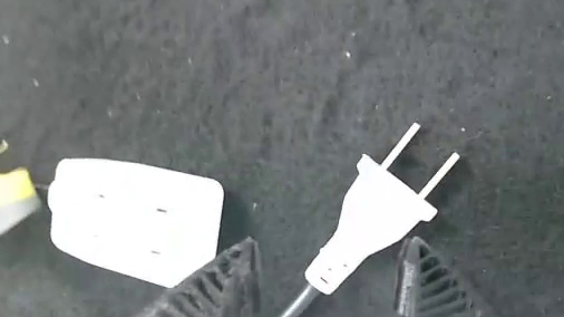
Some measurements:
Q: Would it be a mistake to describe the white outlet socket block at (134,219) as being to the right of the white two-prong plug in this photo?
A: yes
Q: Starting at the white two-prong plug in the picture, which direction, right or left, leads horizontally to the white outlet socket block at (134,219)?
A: left
